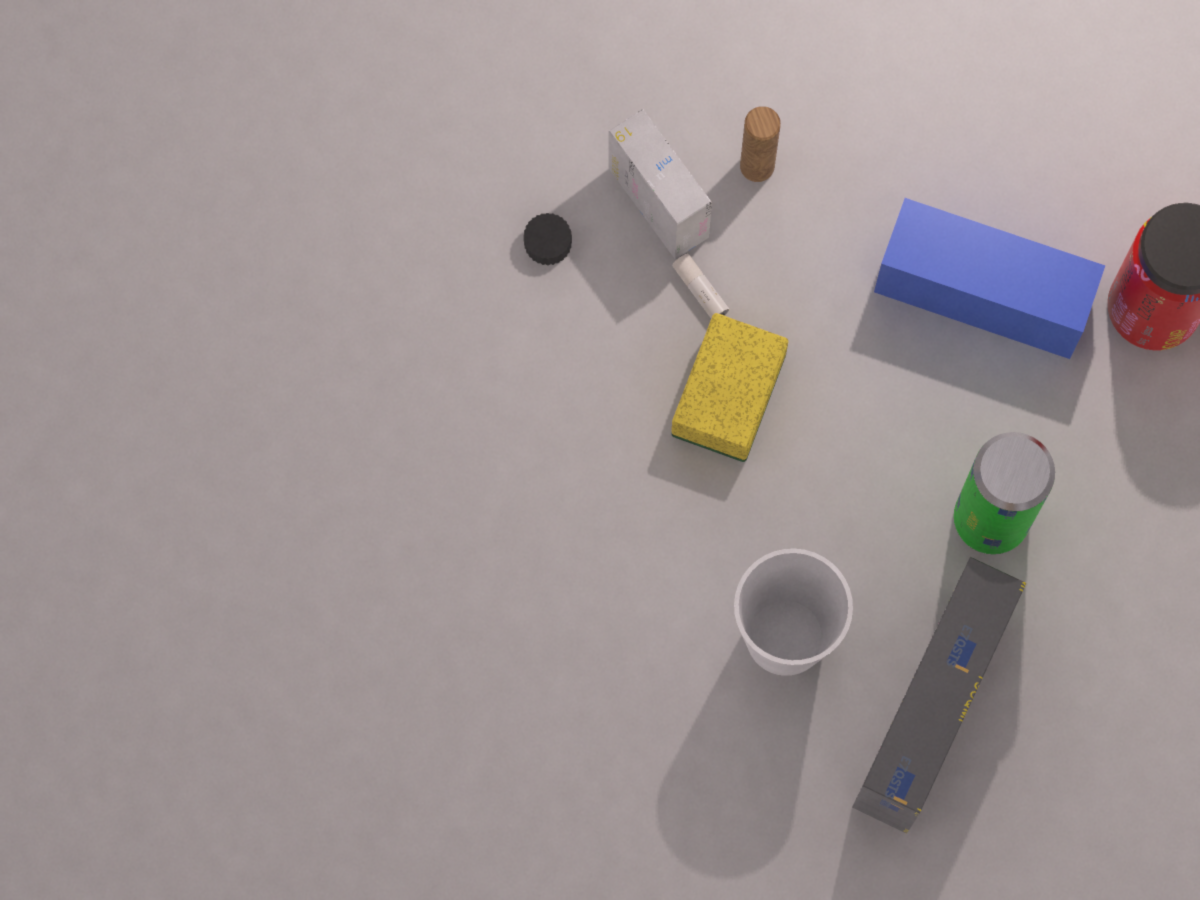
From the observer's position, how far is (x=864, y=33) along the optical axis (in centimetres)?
223.7

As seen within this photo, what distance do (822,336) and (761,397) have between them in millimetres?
79

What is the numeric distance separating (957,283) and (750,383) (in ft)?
0.51

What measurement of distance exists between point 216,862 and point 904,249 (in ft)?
2.05

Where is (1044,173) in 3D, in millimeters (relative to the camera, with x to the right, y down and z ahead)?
(316, -197, 2209)

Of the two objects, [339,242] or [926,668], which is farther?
[339,242]

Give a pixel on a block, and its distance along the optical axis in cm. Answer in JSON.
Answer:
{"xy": [988, 278], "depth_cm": 212.2}

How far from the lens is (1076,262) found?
2.12 meters

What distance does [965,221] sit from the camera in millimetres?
2132

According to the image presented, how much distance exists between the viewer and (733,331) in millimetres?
2144

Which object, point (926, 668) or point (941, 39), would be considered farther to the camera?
point (941, 39)

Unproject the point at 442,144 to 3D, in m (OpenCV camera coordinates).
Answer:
(-0.112, -0.218, 2.218)

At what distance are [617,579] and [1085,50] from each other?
514 millimetres

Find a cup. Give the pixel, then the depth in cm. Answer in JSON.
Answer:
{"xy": [792, 610], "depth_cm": 212.5}

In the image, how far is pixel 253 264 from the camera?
2195mm

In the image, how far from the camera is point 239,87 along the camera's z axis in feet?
7.32

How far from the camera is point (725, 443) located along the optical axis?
2125 millimetres

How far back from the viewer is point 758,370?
213.6cm
